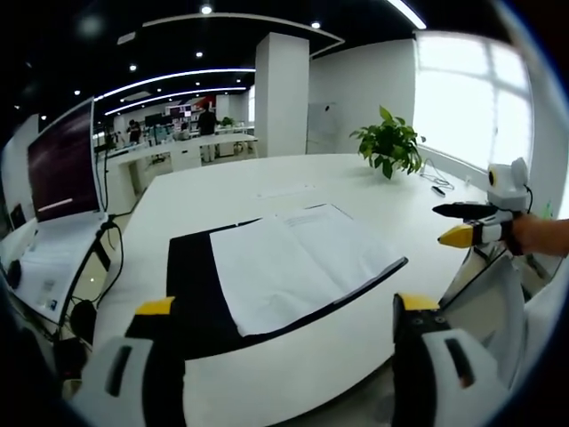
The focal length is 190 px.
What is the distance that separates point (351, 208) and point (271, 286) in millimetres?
385

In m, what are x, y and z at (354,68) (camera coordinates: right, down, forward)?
(1.165, -2.500, 2.339)

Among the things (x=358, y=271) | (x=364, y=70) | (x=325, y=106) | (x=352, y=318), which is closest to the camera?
(x=352, y=318)

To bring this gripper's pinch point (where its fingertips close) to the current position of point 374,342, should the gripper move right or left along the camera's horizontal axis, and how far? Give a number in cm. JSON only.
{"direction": "right", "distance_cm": 12.6}

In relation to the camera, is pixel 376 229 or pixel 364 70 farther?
pixel 364 70

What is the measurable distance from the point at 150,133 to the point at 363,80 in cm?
536.7

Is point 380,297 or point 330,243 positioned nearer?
point 380,297

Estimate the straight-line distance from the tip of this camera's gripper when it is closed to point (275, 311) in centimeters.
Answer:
17.2

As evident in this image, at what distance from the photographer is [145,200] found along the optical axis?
61.9 cm

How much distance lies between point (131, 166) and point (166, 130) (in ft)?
8.91

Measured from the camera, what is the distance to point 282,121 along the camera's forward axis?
270.4cm

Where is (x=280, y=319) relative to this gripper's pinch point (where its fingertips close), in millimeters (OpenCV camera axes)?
(-13, 101, 132)

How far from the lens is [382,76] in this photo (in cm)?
196.5

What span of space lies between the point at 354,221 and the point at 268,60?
2.94 m

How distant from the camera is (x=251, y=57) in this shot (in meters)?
3.54

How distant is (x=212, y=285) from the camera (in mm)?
302

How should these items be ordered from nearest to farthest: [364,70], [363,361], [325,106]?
[363,361] → [364,70] → [325,106]

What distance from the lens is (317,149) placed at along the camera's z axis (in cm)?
364.4

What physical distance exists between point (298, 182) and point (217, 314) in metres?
0.61

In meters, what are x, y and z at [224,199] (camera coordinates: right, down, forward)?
(-0.212, -0.047, 0.615)

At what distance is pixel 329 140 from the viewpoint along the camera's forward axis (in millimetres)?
3307

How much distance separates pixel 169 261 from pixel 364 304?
397 millimetres

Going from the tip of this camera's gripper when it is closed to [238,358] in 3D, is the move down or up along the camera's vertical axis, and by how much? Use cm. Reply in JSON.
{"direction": "down", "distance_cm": 13.6}

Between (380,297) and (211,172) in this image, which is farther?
(211,172)

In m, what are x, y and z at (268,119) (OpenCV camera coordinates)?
(-0.269, -1.429, 2.594)

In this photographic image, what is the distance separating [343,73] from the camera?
2573mm

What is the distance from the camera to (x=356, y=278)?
0.31 metres
